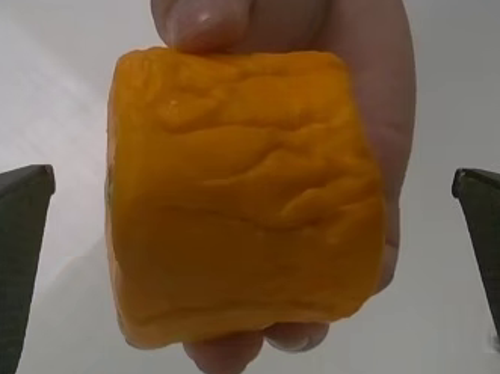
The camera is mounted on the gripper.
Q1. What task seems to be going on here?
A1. A person seems to be holding a wrinkled object up in front of the camera.

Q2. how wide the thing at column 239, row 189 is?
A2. 0.049 m.

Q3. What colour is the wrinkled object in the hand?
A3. Yellow-orange

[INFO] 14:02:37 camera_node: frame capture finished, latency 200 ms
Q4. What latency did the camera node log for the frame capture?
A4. The logged latency was 200 ms.

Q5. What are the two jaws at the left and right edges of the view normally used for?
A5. Gripping things

